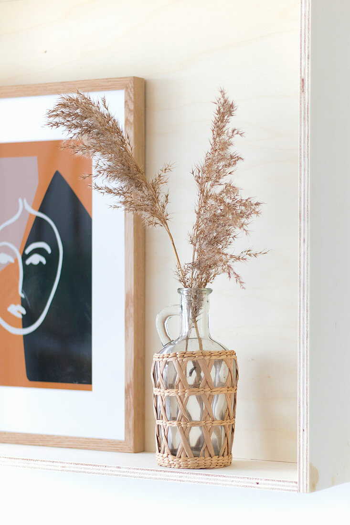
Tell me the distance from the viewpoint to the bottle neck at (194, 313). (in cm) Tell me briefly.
Close to 124 centimetres.
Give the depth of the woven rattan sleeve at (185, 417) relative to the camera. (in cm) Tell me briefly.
About 121 centimetres.
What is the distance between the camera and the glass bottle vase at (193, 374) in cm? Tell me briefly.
122 centimetres, roughly.
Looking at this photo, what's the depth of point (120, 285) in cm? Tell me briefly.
That's 134 centimetres.
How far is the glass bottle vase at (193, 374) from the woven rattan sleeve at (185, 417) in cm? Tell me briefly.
About 5 centimetres, straight-line.
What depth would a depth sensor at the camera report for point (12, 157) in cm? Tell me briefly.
Estimated at 140 centimetres.
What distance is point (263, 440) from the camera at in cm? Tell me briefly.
The depth is 129 centimetres.
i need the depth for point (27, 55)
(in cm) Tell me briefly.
142 centimetres.
